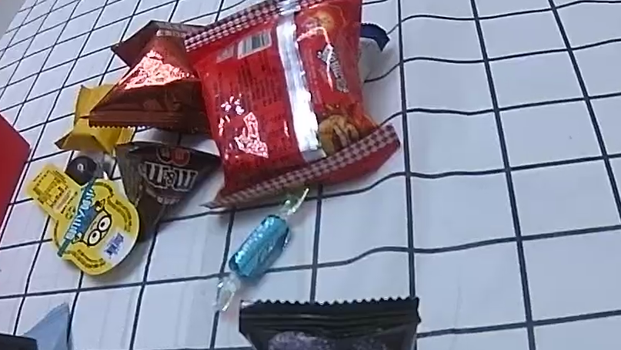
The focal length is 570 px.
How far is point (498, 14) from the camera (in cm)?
30.8
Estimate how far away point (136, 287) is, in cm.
28.3
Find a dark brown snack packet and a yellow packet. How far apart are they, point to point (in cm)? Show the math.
Dark brown snack packet: pixel (157, 173), depth: about 28.2 cm
Yellow packet: pixel (93, 219), depth: about 30.4 cm
Gap across the image: about 5.2 cm
Depth gap = 30.4 - 28.2 = 2.2 cm
Total distance = sqrt(gap across the image^2 + depth gap^2) = sqrt(5.2^2 + 2.2^2) = 5.6 cm
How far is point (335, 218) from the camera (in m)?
0.268
